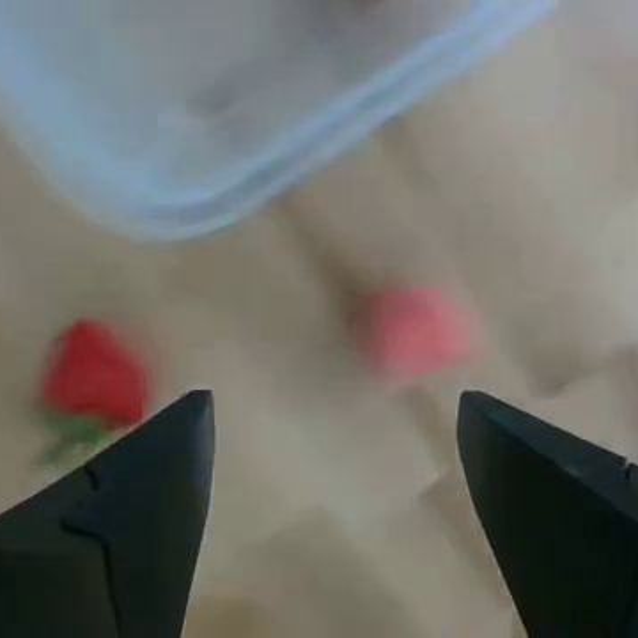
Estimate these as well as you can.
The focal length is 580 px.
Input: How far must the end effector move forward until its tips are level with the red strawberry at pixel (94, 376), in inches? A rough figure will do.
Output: Approximately 2 inches
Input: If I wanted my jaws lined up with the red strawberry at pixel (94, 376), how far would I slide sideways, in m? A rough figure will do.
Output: 0.07 metres to the left
